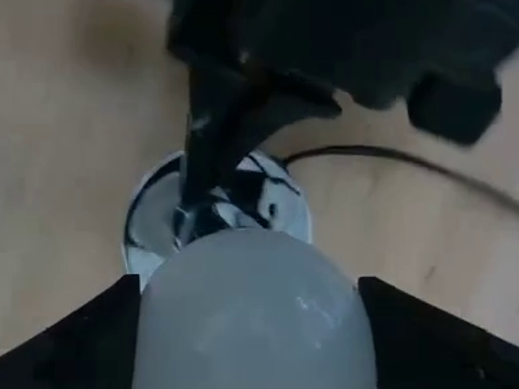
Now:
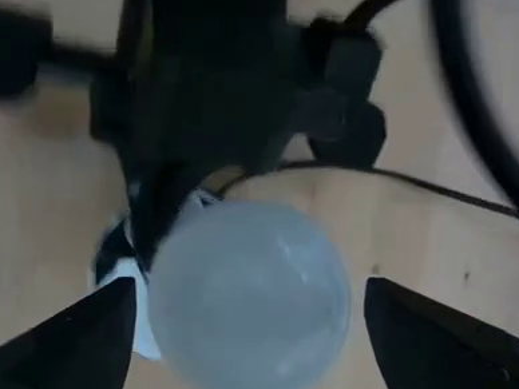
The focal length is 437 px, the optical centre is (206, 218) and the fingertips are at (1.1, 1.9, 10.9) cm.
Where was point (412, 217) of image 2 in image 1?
[480, 230]
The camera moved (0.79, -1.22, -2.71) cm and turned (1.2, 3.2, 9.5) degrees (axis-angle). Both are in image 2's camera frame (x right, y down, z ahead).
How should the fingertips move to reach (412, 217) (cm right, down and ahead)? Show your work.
Same point in image 1: (480, 230)
Lens distortion: small
With the camera's turn undone = (480, 230) rotated by (-1.2, -3.2, -9.5) degrees = (446, 197)
Parallax in x = 446 - 412 = 34 px
Pixels from centre = 446 - 206 = 240 px
Depth = (focal length · move right - pixels from centre · move ahead) / parallax = (437 · 0.79 - 240 · (-2.71)) / 34 = (345.23 - (-650.4)) / 34 = 995.63 / 34 = 29.3 cm
Right of the camera = (x - centre x) · depth / focal length = (412 - 206) · 29.3 / 437 = 13.8 cm
Down from the camera = (y - centre y) · depth / focal length = (217 - 218) · 29.3 / 437 = -0.1 cm
Offset = (right, down, depth) - fingertips = (13.8, -0.1, 29.3) - (1.1, 1.9, 10.9) = (12.7, -2.0, 18.4) cm
Between the fingers? no
